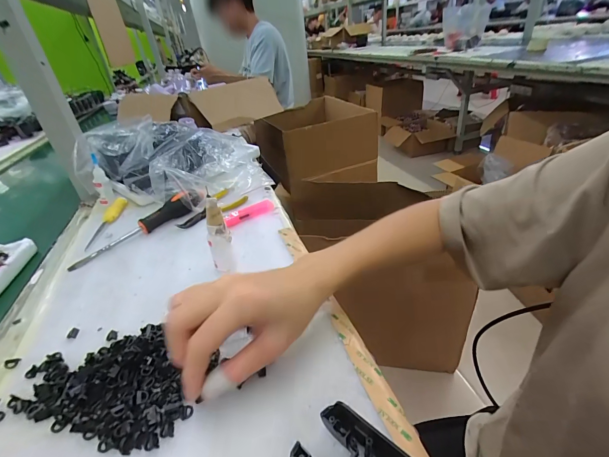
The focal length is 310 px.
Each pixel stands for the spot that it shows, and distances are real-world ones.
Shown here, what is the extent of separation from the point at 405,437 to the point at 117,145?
583mm

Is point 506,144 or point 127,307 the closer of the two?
point 127,307

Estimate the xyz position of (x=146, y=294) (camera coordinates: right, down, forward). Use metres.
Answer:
(-0.175, 0.073, 0.342)

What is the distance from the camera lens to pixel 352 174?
4.125ft

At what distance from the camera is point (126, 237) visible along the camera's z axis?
443 millimetres

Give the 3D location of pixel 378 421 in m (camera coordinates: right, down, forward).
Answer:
(0.050, 0.131, 0.209)

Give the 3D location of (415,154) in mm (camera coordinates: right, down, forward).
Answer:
(801, -536, 2221)

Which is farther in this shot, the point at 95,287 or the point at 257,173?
the point at 257,173

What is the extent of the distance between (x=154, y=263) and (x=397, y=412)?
1.053 feet

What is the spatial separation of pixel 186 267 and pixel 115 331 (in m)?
0.101

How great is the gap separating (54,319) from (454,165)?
1.982 m

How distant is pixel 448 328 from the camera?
87.8 cm

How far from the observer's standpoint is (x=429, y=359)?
3.070 feet

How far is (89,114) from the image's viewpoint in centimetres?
157.9

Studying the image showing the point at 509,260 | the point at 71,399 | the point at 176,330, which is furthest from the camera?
the point at 509,260

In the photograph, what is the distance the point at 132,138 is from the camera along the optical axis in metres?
0.553

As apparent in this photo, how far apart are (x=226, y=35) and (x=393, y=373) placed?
2169 mm

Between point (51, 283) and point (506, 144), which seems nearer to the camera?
point (51, 283)

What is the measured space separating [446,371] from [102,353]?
1.003 m

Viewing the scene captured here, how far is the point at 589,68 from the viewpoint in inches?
43.22

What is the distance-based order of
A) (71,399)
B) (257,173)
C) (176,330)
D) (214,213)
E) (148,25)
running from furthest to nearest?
(148,25) → (257,173) → (214,213) → (71,399) → (176,330)

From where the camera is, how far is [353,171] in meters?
1.251

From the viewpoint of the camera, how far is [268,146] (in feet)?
4.854
